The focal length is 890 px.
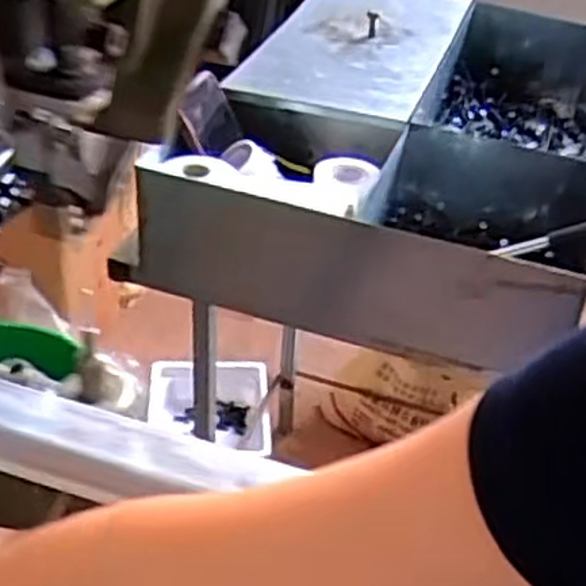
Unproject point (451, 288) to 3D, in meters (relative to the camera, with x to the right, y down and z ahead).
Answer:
(0.134, -0.004, 0.750)

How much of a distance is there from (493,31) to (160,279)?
65.4 cm

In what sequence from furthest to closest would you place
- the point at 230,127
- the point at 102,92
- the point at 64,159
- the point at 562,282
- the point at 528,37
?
the point at 528,37, the point at 230,127, the point at 562,282, the point at 64,159, the point at 102,92

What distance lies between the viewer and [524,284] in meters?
0.721

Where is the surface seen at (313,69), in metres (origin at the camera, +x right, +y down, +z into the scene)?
(0.023, -0.249, 0.992)

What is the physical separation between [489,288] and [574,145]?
0.477 meters

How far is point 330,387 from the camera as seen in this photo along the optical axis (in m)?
1.803

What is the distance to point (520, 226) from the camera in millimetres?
972

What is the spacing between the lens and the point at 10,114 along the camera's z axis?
1.190 feet

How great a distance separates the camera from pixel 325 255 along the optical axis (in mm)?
787

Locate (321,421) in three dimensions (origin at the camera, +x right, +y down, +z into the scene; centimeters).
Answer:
(6.0, 26.6, 185.1)

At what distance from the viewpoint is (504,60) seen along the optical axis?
1.244 m

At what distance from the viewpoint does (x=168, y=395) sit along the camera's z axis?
6.073 feet

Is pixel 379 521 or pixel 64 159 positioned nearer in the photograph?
pixel 379 521

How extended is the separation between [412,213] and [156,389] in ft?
3.387

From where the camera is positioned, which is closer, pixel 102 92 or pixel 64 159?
pixel 102 92

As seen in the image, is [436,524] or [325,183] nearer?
[436,524]

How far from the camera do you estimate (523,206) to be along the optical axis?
3.117ft

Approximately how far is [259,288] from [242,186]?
98mm

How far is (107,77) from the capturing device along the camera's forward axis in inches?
14.40

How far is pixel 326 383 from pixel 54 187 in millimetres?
1429

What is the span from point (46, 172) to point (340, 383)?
1.397 m

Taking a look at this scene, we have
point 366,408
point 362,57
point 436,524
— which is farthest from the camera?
point 366,408
